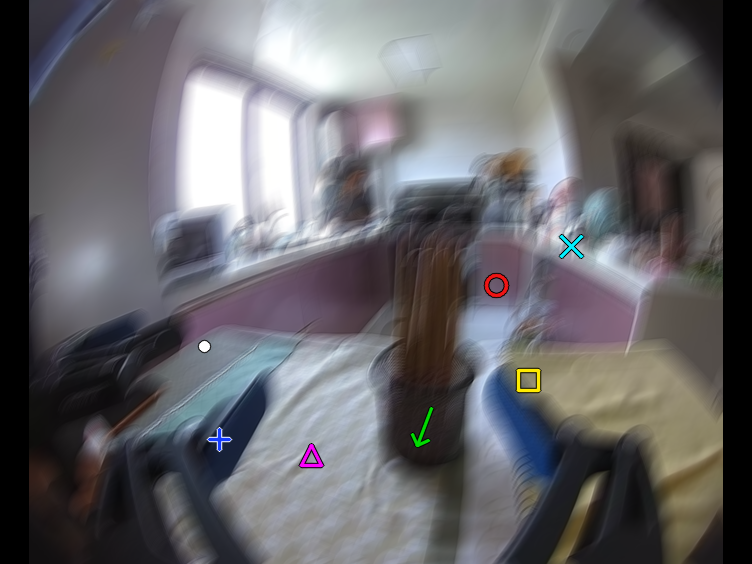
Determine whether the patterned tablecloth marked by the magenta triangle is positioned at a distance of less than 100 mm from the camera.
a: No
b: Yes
a: No
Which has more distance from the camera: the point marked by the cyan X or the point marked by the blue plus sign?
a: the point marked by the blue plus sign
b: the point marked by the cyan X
b: the point marked by the cyan X
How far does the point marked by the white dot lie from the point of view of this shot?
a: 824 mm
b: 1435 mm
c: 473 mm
c: 473 mm
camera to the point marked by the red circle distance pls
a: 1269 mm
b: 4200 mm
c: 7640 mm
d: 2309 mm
d: 2309 mm
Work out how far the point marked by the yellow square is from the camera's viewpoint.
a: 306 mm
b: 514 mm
a: 306 mm
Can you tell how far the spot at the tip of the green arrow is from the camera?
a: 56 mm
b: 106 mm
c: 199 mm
c: 199 mm
